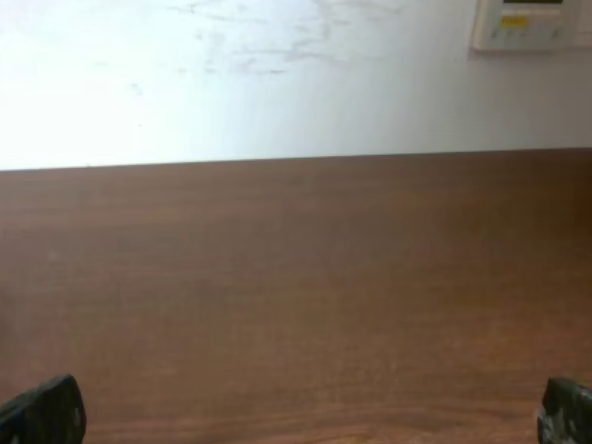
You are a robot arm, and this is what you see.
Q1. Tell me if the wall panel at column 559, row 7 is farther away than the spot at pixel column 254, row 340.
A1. yes

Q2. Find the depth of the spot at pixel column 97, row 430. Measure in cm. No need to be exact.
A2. ~28 cm

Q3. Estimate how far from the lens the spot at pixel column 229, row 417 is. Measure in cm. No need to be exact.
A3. ~29 cm

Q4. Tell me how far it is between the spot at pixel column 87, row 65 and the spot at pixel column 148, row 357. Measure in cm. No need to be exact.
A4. ~38 cm

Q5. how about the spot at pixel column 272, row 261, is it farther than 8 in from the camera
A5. yes

